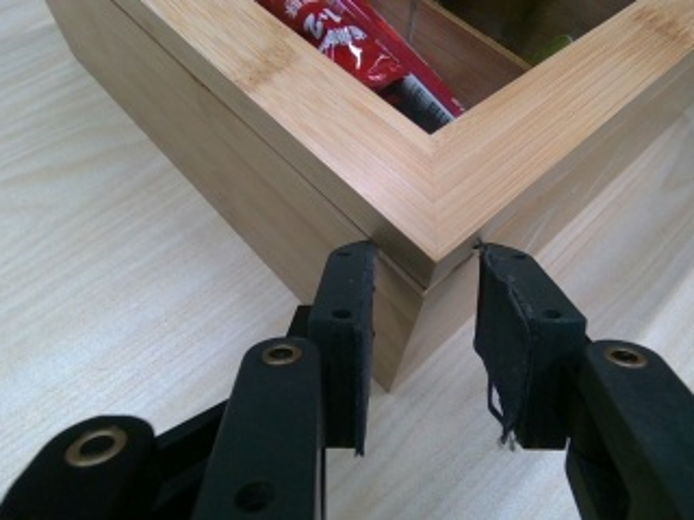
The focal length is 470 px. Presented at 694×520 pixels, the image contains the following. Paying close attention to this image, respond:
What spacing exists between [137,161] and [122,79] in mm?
34

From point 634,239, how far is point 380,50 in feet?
0.464

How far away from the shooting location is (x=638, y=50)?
0.117 meters

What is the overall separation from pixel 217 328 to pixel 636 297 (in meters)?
0.165

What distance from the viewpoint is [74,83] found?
23.9cm

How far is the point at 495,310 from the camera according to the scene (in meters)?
0.084

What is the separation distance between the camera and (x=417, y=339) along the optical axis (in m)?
0.118

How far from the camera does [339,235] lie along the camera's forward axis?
4.10 inches

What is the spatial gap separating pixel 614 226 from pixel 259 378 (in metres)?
0.192

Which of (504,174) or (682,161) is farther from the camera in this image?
(682,161)

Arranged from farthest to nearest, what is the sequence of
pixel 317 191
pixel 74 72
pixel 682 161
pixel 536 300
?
1. pixel 74 72
2. pixel 682 161
3. pixel 317 191
4. pixel 536 300

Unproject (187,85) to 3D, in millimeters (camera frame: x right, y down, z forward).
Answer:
(-42, -47, 130)

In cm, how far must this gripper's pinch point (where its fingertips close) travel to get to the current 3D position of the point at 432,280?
2.6

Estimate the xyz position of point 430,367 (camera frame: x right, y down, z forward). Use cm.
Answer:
(3.0, 3.9, 16.7)

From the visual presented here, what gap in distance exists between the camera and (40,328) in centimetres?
17.3

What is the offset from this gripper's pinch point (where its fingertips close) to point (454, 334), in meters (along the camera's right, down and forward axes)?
(0.021, 0.020, 0.061)

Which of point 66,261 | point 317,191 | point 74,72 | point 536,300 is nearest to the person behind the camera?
point 536,300

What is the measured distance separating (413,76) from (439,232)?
3.38 inches

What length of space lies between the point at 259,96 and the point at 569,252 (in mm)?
151

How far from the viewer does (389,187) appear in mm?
88

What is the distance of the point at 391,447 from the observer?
0.501 ft

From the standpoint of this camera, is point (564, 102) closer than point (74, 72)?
Yes

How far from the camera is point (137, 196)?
0.204 m

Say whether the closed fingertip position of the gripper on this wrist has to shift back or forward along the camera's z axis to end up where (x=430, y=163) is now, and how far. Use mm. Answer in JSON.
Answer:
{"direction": "back", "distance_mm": 22}

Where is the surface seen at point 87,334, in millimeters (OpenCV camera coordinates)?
(-90, 26, 172)

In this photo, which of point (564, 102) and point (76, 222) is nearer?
point (564, 102)

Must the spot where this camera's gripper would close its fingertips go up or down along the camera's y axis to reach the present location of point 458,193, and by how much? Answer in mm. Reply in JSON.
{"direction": "up", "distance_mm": 20}
